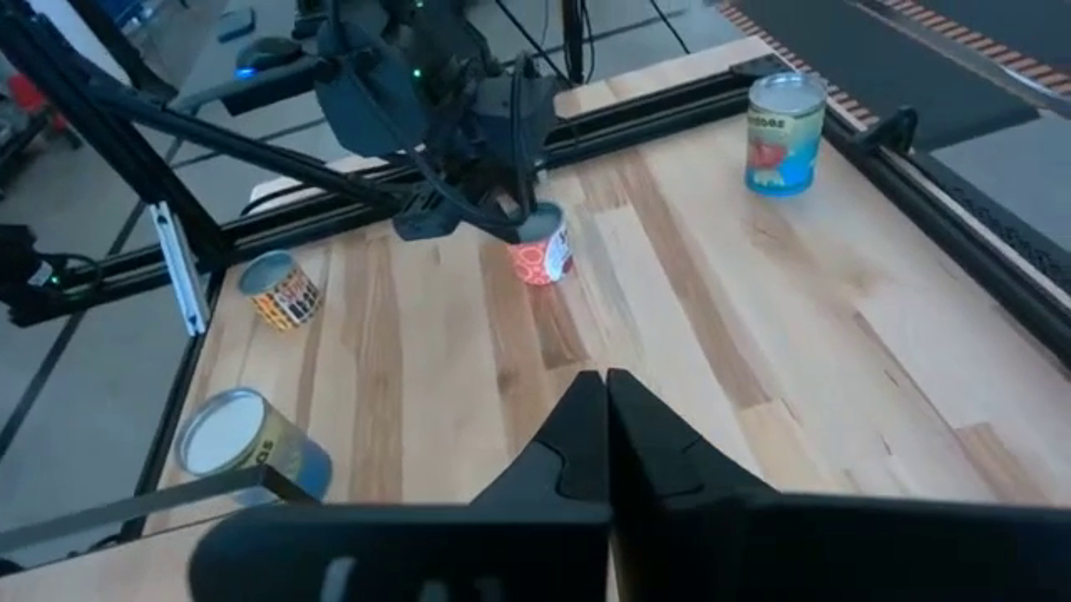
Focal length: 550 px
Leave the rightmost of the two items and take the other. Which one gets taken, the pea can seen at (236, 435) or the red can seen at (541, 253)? the pea can
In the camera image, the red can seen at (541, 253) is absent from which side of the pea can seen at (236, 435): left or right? left
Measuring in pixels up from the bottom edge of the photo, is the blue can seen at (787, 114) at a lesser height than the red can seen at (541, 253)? no
